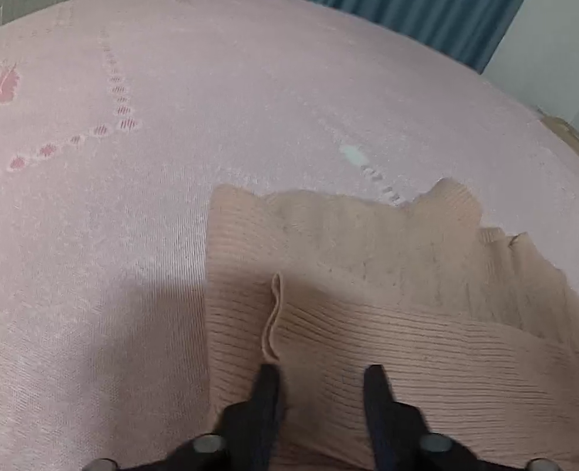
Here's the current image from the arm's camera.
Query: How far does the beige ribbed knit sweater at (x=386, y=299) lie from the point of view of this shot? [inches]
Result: Looks like 7.3 inches.
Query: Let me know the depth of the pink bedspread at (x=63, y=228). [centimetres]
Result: It's roughly 17.8 centimetres from the lens.
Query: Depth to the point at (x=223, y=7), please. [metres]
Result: 0.679 metres from the camera.
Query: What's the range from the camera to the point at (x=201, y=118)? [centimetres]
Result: It's 29.9 centimetres away.
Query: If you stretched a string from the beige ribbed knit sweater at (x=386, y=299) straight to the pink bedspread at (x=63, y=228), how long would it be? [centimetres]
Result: Straight line: 18.6 centimetres.
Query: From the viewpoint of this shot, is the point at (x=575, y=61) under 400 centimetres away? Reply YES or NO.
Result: YES
